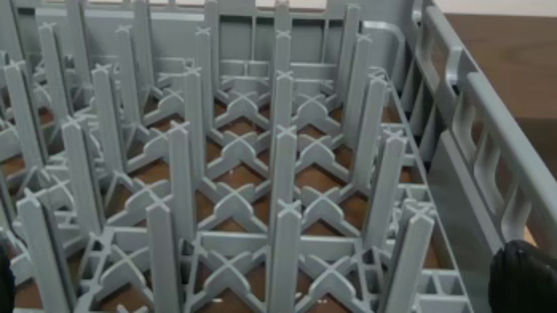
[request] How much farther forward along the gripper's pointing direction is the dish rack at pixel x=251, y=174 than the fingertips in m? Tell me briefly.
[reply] The dish rack is 0.218 m ahead.
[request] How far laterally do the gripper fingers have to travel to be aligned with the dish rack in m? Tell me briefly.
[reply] From here, 0.004 m right.
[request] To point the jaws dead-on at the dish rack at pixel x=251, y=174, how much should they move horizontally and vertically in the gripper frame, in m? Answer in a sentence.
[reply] It's 0.004 m right and 0.136 m down in the gripper's frame.
